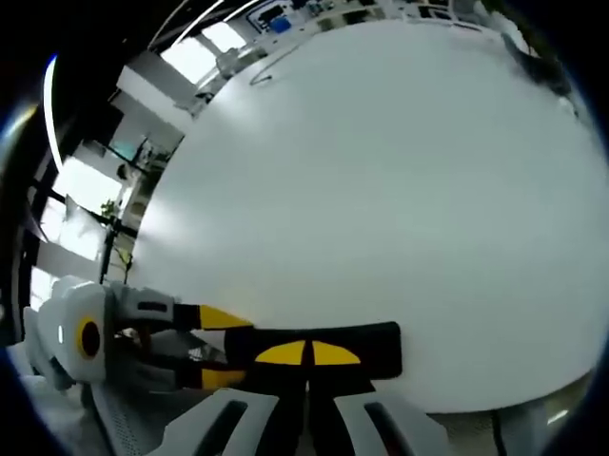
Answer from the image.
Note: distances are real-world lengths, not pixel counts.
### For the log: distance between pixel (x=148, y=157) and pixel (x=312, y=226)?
226.3 cm

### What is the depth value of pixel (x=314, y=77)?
29.3 cm

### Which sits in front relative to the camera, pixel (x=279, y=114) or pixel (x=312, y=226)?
pixel (x=312, y=226)

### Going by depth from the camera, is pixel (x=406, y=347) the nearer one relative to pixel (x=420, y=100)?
yep

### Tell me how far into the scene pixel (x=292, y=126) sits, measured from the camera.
24.8 cm

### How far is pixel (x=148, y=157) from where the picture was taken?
145.7 cm

